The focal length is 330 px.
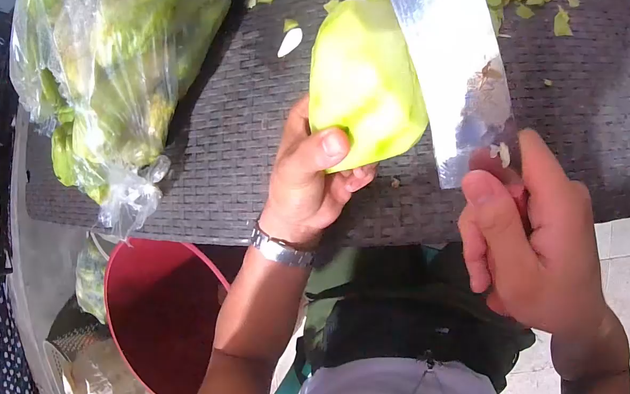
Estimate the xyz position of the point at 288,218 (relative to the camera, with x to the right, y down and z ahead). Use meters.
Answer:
(-0.021, 0.017, 0.262)

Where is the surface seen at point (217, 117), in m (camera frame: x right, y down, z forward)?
(-0.119, -0.092, 0.378)

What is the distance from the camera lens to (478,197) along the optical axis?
152mm

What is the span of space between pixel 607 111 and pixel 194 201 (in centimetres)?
49.2

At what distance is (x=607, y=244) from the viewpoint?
30.48 inches

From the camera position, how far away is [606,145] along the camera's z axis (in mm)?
245

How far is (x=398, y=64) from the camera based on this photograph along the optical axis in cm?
15.2

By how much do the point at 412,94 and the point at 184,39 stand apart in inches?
10.03

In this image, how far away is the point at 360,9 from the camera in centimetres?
14.8

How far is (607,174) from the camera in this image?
0.246 meters

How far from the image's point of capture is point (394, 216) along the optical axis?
0.318 metres

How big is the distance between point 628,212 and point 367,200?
0.302 meters

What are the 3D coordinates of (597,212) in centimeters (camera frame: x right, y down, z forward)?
(29.6, 2.8, 25.5)

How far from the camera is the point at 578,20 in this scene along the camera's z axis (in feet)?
0.796

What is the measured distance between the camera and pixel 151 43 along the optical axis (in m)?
0.248
